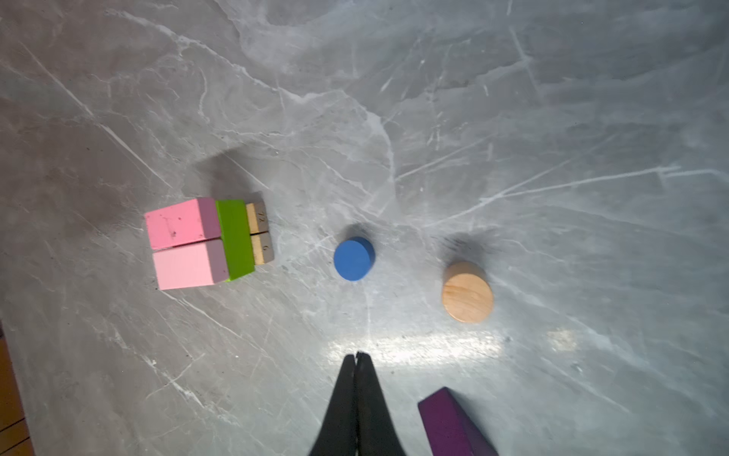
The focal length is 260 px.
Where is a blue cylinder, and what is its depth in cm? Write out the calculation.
Position in the image: (353, 258)
Edges: (335, 268), (373, 249)
Span in the image = √((373 - 335)² + (268 - 249)²) = 42 px
Actual span ≈ 3.3 cm
Depth = focal length × actual span / span in the image = 260 × 3.3 / 42 = 20.4 cm
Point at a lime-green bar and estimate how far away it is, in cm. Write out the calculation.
Position in the image: (234, 238)
Edges: (230, 200), (241, 276)
Span in the image = √((241 - 230)² + (276 - 200)²) = 77 px
Actual span ≈ 5.9 cm
Depth = focal length × actual span / span in the image = 260 × 5.9 / 77 = 19.9 cm
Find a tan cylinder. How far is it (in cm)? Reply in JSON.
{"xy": [467, 292], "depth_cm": 15.5}
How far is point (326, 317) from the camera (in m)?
0.224
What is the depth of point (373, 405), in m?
0.068
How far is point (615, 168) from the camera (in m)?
0.149
